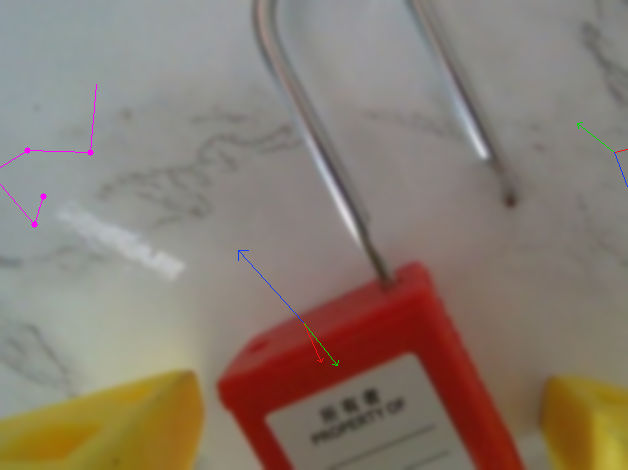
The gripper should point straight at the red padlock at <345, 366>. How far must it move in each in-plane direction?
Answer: Left: 0.004 m and up: 0.019 m
